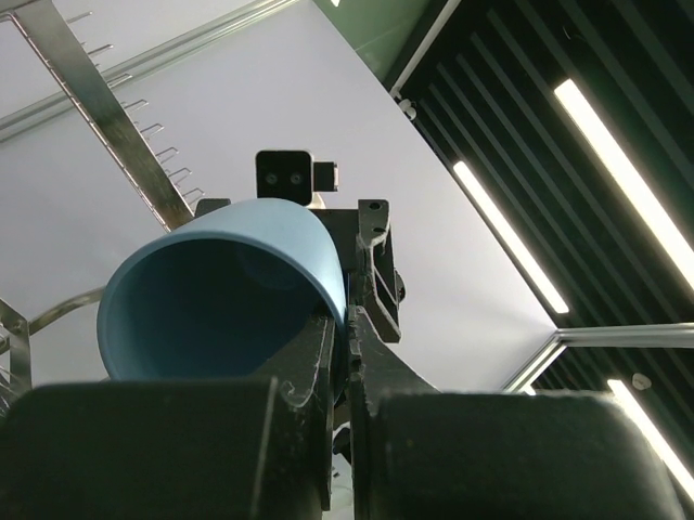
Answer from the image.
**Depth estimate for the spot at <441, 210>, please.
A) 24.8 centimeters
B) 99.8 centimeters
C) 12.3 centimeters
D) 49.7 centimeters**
B

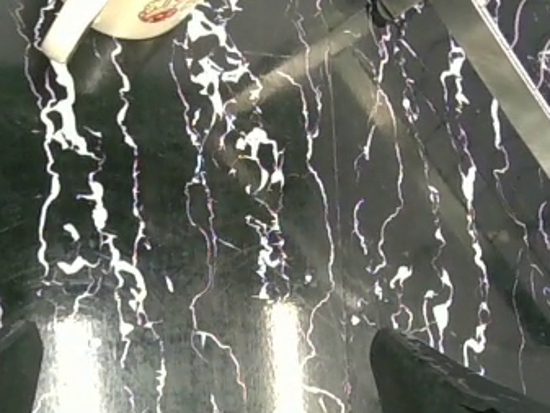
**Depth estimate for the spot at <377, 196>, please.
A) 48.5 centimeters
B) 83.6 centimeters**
A

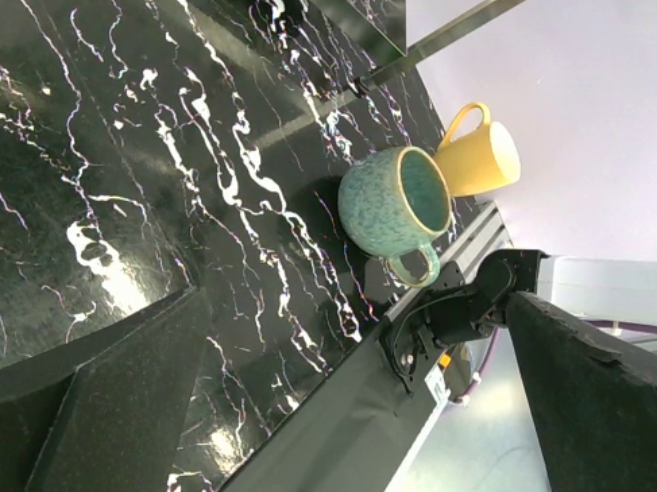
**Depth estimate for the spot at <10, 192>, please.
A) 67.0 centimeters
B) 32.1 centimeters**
B

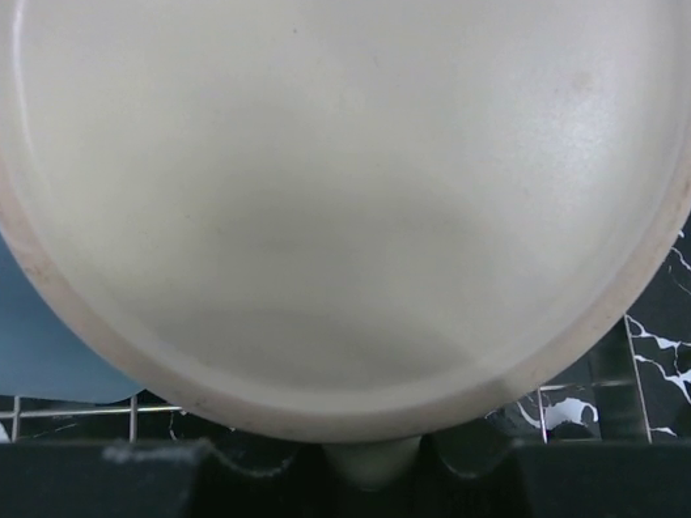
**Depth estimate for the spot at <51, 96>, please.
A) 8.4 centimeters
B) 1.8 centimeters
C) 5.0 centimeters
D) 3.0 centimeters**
A

